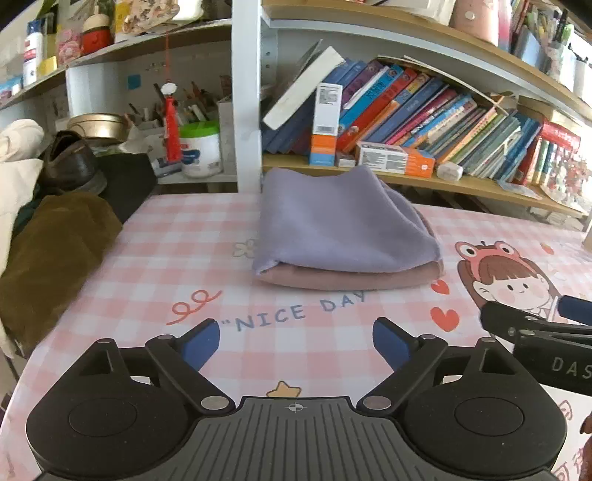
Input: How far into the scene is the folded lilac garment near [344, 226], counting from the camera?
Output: about 27.3 centimetres
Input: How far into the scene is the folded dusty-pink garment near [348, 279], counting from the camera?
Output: about 25.6 centimetres
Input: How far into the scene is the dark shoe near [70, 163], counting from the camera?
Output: about 27.4 centimetres
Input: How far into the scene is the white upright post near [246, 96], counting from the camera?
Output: about 34.5 centimetres
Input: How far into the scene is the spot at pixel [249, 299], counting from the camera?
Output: about 25.5 centimetres
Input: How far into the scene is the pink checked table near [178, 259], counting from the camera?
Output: about 29.7 centimetres
